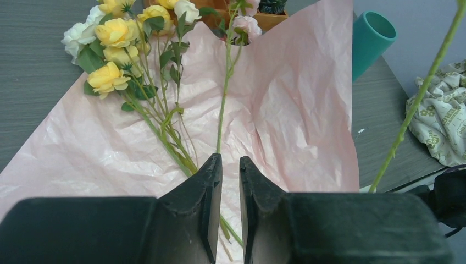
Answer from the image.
Operator: After going 0.2 m forward, am I still short of the pink paper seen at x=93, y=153? (yes/no)
Robot: no
Operator: After going 0.1 m forward, am I still short of the yellow rose seen at x=107, y=81? (yes/no)
Robot: yes
Operator: so is the pink paper left of the tool tip or what
(yes/no)
Robot: yes
Operator: What's the sideways correction so the jaws line up with the yellow rose seen at x=107, y=81?
Robot: Roughly 0.186 m to the left.
